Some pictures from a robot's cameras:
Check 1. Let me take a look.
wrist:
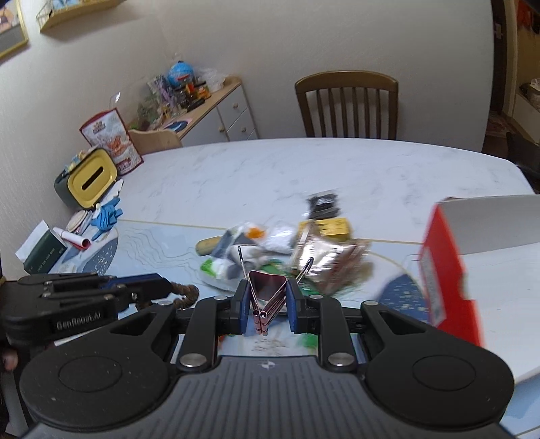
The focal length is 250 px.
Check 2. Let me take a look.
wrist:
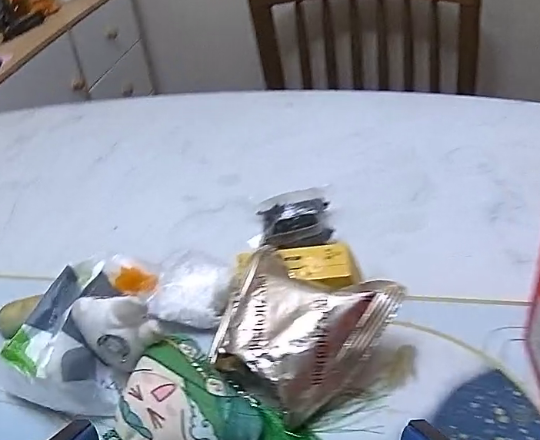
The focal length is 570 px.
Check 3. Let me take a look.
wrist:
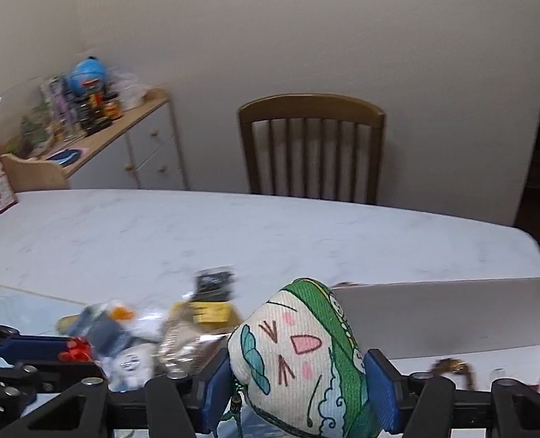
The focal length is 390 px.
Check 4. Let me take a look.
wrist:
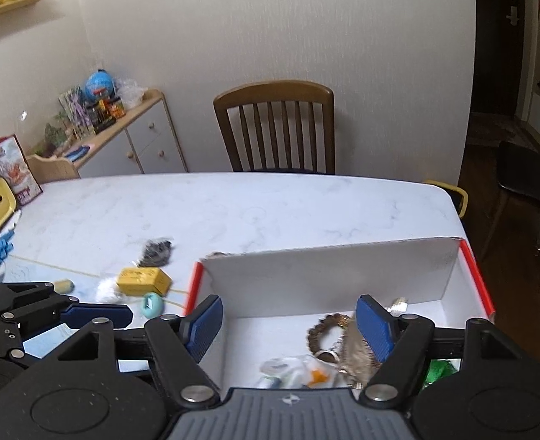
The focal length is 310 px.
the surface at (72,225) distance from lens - 0.63 meters
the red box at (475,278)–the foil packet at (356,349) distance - 0.13 meters
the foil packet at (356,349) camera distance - 0.26 meters
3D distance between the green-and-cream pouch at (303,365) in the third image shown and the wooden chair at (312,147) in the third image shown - 1.16 meters
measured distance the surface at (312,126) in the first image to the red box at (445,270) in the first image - 1.04 meters
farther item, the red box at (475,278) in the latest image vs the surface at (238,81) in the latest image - the surface at (238,81) in the latest image
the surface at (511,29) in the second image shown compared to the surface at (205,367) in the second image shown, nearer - the surface at (205,367) in the second image shown
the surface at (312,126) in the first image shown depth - 1.12 meters
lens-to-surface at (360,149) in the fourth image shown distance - 1.24 meters
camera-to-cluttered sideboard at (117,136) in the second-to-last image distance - 1.05 meters
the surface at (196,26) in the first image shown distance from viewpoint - 0.92 meters
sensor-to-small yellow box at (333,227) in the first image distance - 0.35 meters
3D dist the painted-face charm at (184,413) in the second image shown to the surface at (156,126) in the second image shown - 0.39 meters
